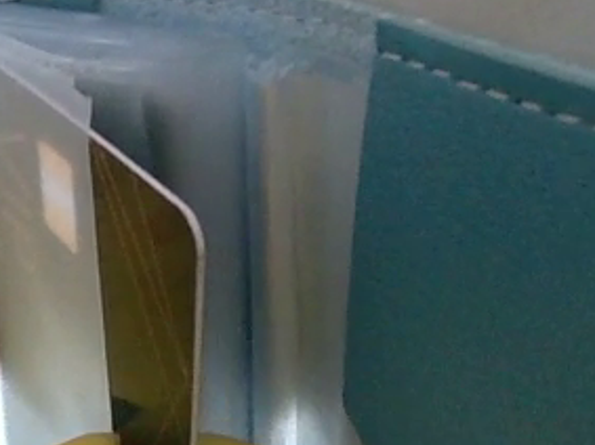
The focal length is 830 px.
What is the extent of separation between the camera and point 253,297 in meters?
0.093

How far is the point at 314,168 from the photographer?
0.279ft

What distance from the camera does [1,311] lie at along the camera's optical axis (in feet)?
0.380

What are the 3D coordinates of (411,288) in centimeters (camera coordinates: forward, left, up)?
(7.6, -1.0, -0.6)

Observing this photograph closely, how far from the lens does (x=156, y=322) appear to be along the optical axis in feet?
0.266

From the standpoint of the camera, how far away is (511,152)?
66 mm

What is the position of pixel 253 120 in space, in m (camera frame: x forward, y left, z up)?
(0.088, 0.005, 0.011)

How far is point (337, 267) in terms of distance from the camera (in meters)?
0.085

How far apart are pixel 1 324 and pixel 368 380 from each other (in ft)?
0.197

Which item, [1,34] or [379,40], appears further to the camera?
[1,34]

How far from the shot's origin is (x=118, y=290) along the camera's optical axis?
86 mm

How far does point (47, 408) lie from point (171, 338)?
0.141 feet

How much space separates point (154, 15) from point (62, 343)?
43 millimetres

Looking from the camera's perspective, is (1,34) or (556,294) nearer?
(556,294)

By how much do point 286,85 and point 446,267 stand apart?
0.084 feet

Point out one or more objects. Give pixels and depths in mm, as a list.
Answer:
- credit card [148,290]: 81 mm

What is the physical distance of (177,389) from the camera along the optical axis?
0.081 m
